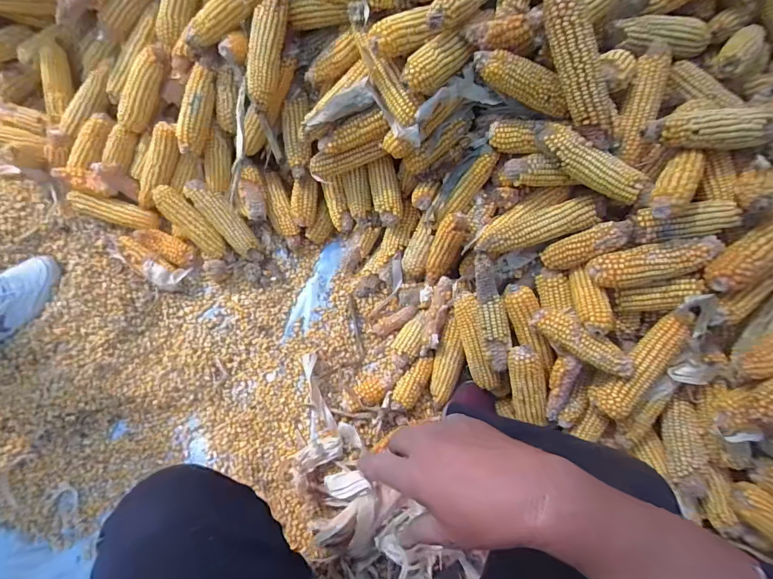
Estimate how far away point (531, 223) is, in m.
0.629
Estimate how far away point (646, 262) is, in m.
0.552
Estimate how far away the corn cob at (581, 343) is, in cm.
61.4
